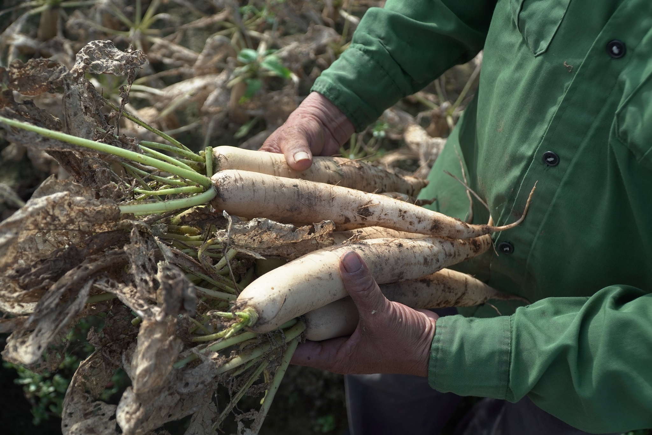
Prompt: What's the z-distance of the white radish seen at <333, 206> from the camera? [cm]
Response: Close to 49.8 cm.

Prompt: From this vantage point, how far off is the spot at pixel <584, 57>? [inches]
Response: I'd estimate 15.8 in.

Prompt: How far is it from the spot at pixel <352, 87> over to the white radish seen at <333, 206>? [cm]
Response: About 14.4 cm, straight-line.

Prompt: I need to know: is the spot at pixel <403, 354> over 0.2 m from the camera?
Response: yes

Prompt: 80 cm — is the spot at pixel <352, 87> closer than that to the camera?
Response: yes

